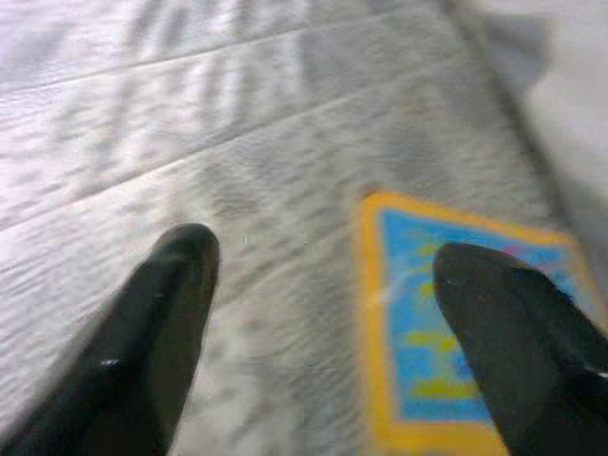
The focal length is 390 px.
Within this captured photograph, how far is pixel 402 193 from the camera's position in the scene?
10.65 inches

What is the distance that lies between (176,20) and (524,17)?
336mm

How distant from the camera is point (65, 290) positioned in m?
0.18

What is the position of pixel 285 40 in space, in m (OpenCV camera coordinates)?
(-0.019, -0.167, 0.343)

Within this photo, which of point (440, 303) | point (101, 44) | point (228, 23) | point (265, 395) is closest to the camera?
point (440, 303)

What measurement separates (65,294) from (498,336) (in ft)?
0.61

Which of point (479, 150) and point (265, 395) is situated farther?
point (479, 150)

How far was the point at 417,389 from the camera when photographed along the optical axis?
0.650ft

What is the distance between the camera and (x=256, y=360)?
187 millimetres

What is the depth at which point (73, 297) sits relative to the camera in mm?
181

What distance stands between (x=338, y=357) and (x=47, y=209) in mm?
171

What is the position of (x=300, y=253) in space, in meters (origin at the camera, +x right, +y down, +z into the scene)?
(-0.003, 0.015, 0.224)

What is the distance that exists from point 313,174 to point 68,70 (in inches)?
7.17

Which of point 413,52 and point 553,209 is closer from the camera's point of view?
point 553,209

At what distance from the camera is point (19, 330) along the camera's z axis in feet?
0.56

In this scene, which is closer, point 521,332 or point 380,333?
point 521,332

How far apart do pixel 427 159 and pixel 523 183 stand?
8.8 centimetres

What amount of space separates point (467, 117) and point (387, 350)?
242 millimetres

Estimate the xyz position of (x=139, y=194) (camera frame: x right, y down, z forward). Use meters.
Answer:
(-0.096, -0.019, 0.220)

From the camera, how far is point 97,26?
0.970 ft

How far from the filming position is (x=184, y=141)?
250 millimetres

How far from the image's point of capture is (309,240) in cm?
23.0

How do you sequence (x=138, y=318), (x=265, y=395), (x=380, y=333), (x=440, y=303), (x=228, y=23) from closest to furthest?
(x=138, y=318) → (x=440, y=303) → (x=265, y=395) → (x=380, y=333) → (x=228, y=23)
